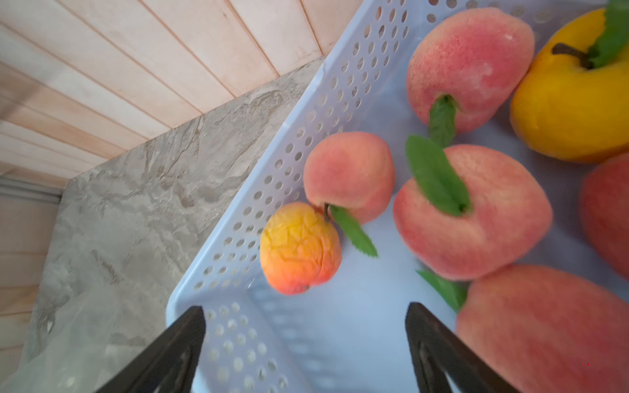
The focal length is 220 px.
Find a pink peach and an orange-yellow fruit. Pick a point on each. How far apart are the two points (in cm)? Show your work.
Pink peach: pixel (472, 58), depth ≈ 13.0 cm
Orange-yellow fruit: pixel (300, 243), depth ≈ 16.2 cm
Offset across the image ≈ 15.0 cm
Depth offset = 16.2 - 13.0 = 3.2 cm
Straight-line distance = √(offset across the image² + depth offset²) = √(15.0² + 3.2²) = 15.3 cm
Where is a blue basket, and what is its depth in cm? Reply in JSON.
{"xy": [324, 340], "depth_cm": 19.7}
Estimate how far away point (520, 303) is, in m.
0.107
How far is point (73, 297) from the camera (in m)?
0.416
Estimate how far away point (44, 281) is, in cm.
48.8
